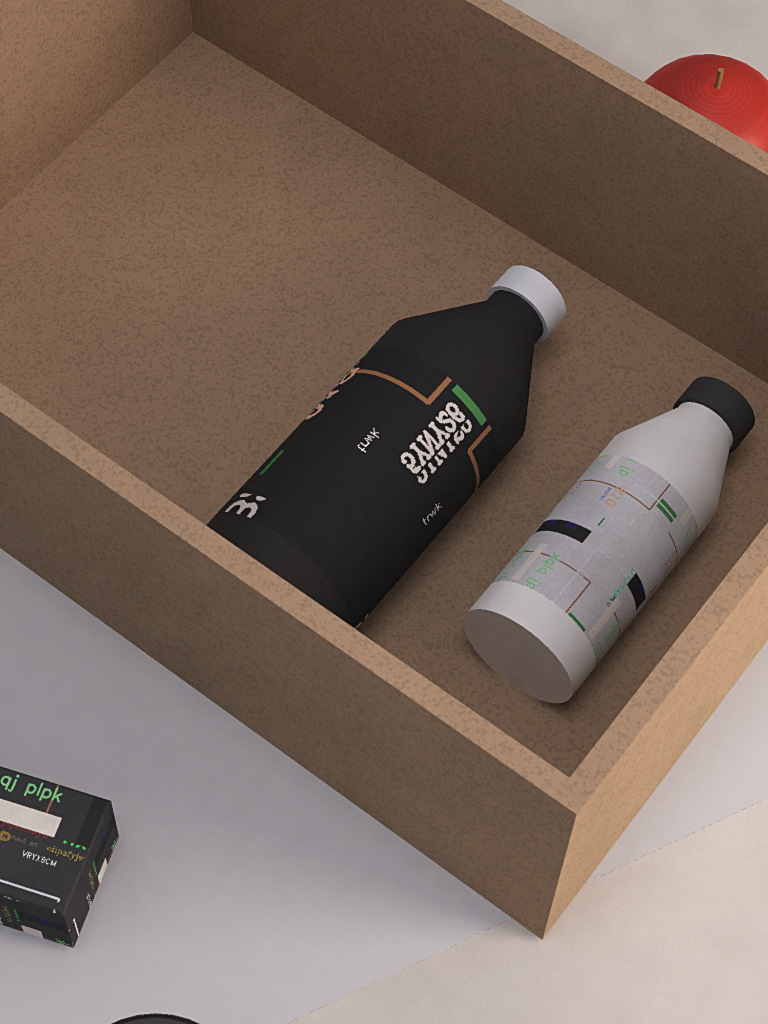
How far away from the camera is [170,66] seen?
970mm

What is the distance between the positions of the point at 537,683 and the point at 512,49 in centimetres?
24.7

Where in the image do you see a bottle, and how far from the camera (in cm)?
(395, 448), 79.6 cm

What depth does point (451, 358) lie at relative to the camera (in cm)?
81.5

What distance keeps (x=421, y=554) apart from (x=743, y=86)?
0.239m

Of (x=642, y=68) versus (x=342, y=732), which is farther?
(x=642, y=68)

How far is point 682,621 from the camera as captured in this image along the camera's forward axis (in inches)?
32.96

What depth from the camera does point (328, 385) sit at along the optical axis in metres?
0.887

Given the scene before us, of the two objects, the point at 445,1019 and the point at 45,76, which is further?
the point at 45,76

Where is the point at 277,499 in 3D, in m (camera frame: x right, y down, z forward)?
(-0.039, -0.005, 0.783)

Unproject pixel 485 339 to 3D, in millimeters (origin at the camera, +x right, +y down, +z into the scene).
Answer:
(39, -66, 825)

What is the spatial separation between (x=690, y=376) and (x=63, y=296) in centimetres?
26.4

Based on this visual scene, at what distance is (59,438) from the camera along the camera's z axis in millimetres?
734

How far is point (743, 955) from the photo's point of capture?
2.542 ft

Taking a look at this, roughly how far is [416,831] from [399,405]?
0.157 m

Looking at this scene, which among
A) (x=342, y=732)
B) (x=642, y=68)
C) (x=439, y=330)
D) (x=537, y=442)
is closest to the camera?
(x=342, y=732)

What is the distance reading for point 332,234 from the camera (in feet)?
3.037

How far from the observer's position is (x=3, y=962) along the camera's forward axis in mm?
766
